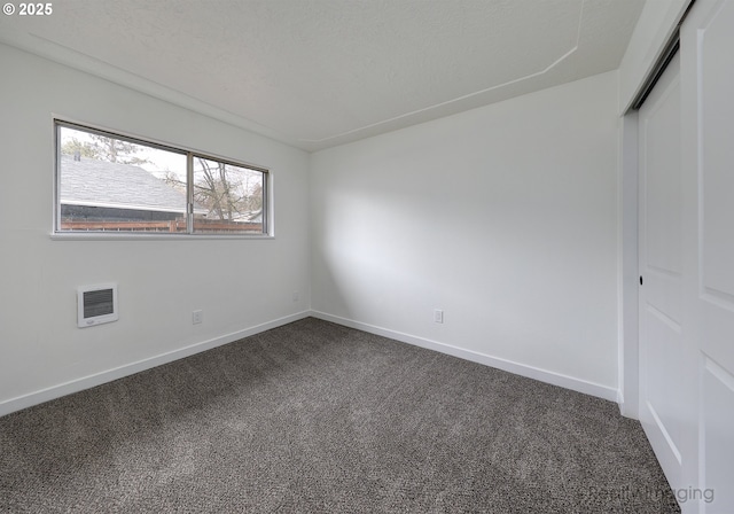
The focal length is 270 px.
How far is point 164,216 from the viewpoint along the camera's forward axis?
2.59 meters

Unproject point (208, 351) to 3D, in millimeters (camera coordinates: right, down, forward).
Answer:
(-1642, 978, 2793)

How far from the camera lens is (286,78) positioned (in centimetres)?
211

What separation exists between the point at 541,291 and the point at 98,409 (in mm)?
3414

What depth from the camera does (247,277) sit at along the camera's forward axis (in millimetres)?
3199

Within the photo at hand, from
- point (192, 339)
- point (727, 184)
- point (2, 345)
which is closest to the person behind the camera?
point (727, 184)

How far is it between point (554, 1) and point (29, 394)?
4068 millimetres

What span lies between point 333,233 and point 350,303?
98 cm

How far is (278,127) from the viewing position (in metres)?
3.06

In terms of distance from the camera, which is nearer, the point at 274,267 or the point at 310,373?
the point at 310,373

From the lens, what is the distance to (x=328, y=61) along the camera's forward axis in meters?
1.91

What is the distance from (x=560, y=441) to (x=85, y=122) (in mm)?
3925

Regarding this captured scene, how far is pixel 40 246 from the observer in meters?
1.91

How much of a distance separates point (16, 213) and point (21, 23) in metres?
1.15

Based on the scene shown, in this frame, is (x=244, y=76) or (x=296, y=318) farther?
(x=296, y=318)

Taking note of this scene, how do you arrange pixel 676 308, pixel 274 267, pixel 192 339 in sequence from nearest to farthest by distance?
pixel 676 308 < pixel 192 339 < pixel 274 267

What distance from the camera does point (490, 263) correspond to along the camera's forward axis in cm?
249

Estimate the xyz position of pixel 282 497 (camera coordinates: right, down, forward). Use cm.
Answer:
(-38, 110, 123)

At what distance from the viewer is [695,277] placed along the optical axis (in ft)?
3.09

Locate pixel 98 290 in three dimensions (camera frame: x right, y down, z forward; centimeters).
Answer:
(-214, 27, 214)

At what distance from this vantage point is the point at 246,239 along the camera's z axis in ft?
10.4

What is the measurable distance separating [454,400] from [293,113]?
2.92m

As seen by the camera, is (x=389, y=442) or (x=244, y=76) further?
(x=244, y=76)
